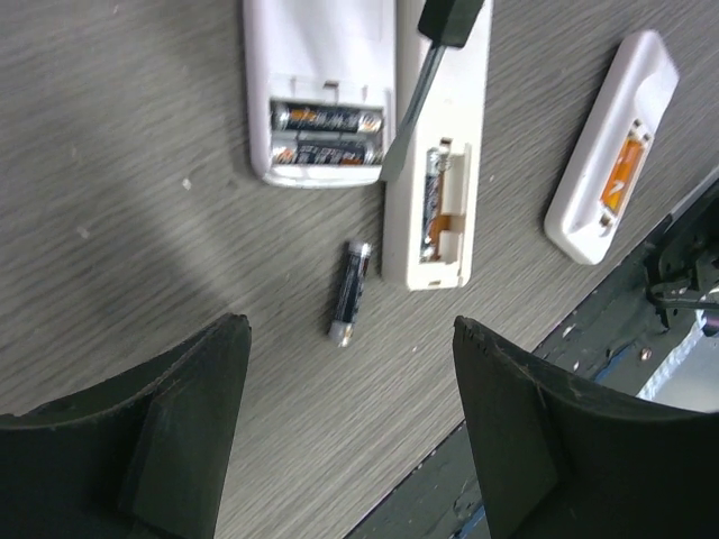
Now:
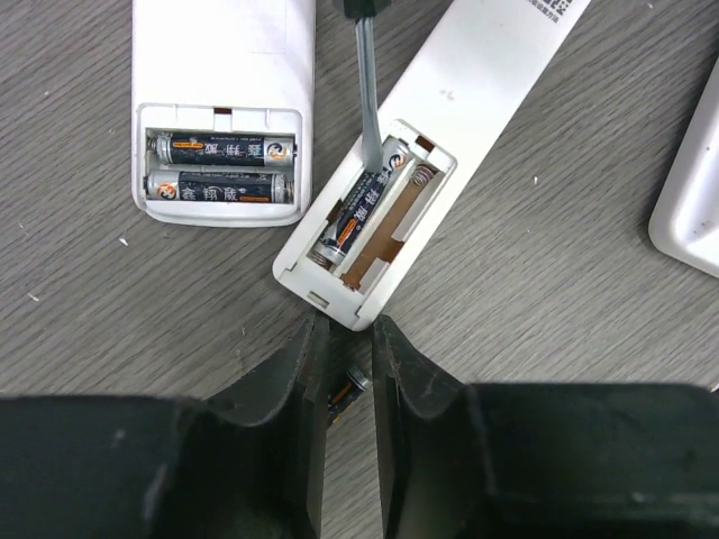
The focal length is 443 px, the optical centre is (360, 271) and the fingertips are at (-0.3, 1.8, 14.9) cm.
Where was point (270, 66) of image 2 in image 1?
[367, 49]
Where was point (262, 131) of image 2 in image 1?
[359, 104]
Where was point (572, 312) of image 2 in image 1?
[498, 274]
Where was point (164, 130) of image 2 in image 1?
[284, 101]
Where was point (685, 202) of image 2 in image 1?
[570, 208]
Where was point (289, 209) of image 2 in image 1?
[375, 170]
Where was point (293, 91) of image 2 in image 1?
[383, 72]
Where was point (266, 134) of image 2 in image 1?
[363, 106]
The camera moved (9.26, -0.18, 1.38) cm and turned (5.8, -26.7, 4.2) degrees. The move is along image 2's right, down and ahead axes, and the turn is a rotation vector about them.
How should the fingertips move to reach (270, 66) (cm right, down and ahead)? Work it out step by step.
Same point in image 1: (367, 49)
Lens distortion: small
With the camera's turn undone = (367, 49) rotated by (-5.8, 26.7, -4.2) degrees = (569, 74)
Shift in x = 569 - 270 = 299 px
Pixels from centre = 569 - 360 = 209 px
Depth = (focal length * move right - pixels from centre * move ahead) / shift = (443 * 9.26 - 209 * 1.38) / 299 = (4102.18 - 288.42) / 299 = 3813.76 / 299 = 12.8 cm
Right of the camera = (x - centre x) * depth / focal length = (270 - 360) * 12.8 / 443 = -2.6 cm
Down from the camera = (y - centre y) * depth / focal length = (66 - 271) * 12.8 / 443 = -5.9 cm
From the fingertips = (right, down, depth) - fingertips = (-2.6, -5.9, 12.8) - (-0.3, 1.8, 14.9) = (-2.3, -7.7, -2.1) cm
Between the fingers? no
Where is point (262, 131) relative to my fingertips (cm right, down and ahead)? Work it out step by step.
Same point in image 1: (359, 104)
Lens distortion: small
With the camera's turn undone = (359, 104) rotated by (-5.8, 26.7, -4.2) degrees = (565, 132)
Shift in x = 565 - 262 = 303 px
Pixels from centre = 565 - 360 = 205 px
Depth = (focal length * move right - pixels from centre * move ahead) / shift = (443 * 9.26 - 205 * 1.38) / 303 = (4102.18 - 282.9) / 303 = 3819.28 / 303 = 12.6 cm
Right of the camera = (x - centre x) * depth / focal length = (262 - 360) * 12.6 / 443 = -2.8 cm
Down from the camera = (y - centre y) * depth / focal length = (131 - 271) * 12.6 / 443 = -4.0 cm
From the fingertips = (right, down, depth) - fingertips = (-2.8, -4.0, 12.6) - (-0.3, 1.8, 14.9) = (-2.5, -5.8, -2.3) cm
Between the fingers? no
